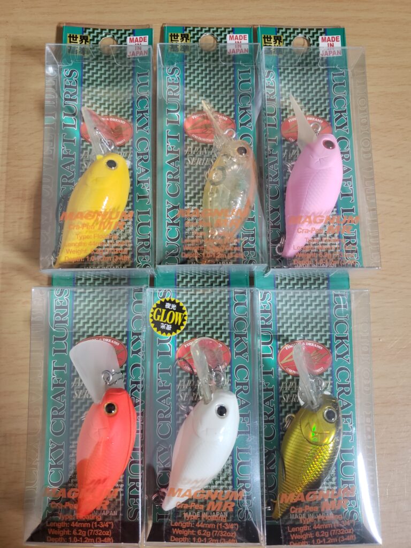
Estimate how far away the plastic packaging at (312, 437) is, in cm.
13.7
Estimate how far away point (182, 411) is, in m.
0.130
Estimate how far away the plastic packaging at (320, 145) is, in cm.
14.6
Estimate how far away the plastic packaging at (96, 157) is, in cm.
14.3
